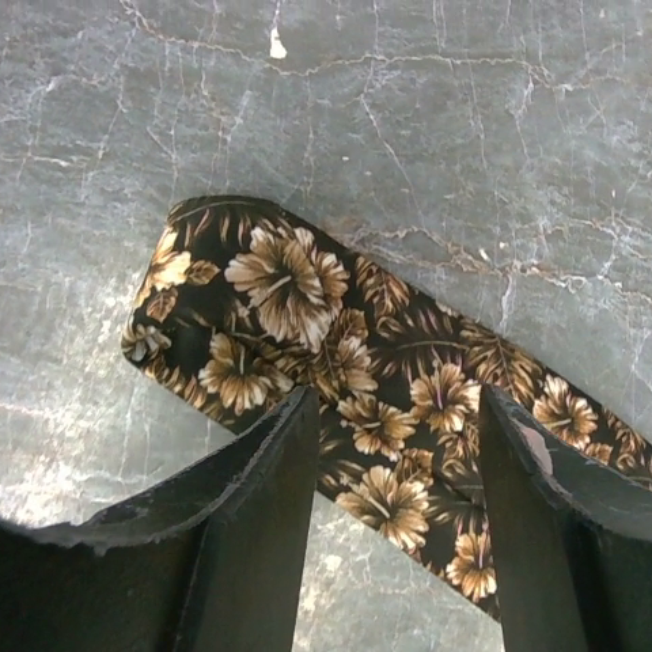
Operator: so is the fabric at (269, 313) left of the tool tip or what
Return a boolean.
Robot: True
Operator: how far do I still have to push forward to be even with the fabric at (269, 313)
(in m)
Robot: Looks like 0.018 m.
